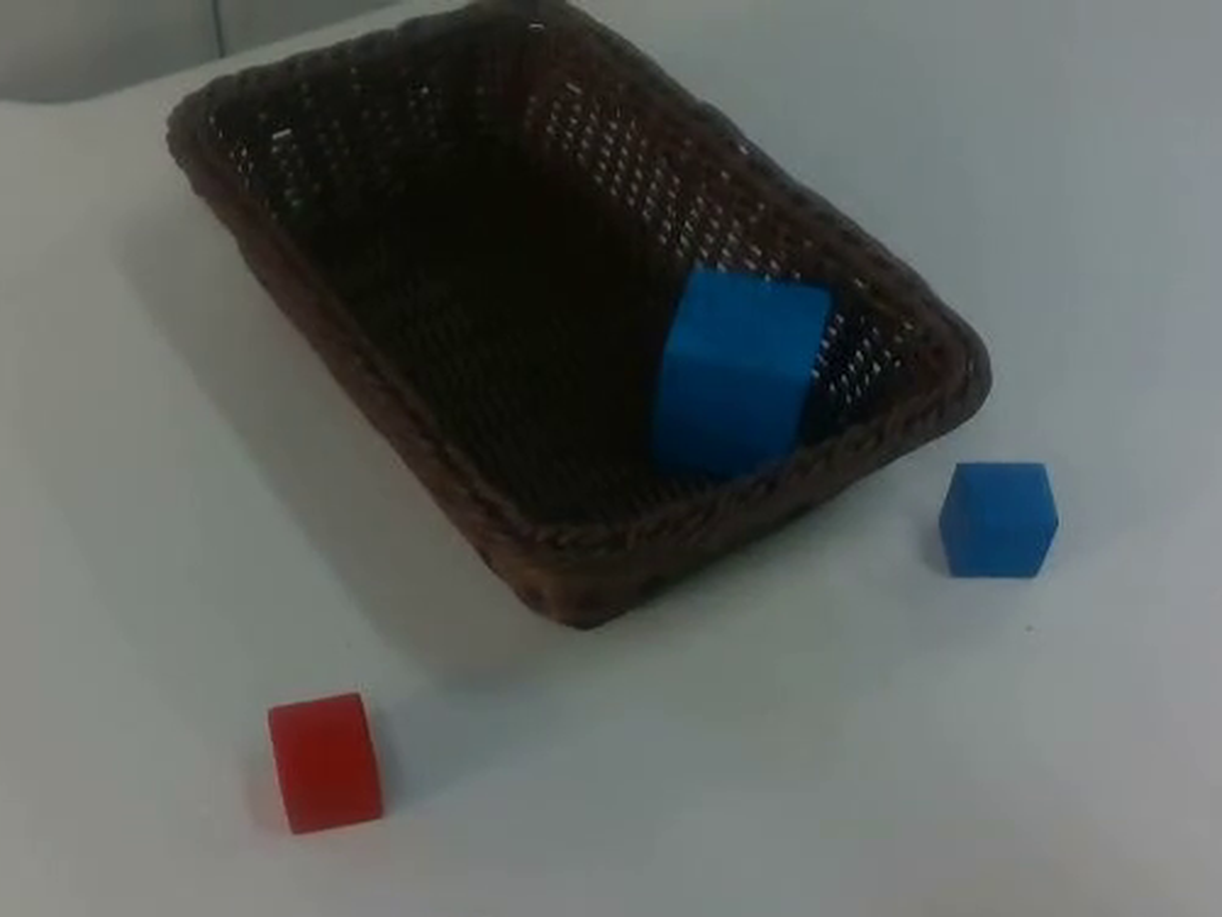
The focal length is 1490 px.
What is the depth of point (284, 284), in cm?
51.9
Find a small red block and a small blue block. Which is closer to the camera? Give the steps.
Small red block: at (330, 779), depth ≈ 43.4 cm
Small blue block: at (996, 518), depth ≈ 50.0 cm
Depths: 43.4 < 50.0
Closer: small red block
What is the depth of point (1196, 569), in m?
0.52
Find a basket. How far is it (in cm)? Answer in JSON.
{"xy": [476, 196], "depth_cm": 64.8}
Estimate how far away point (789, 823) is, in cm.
45.6
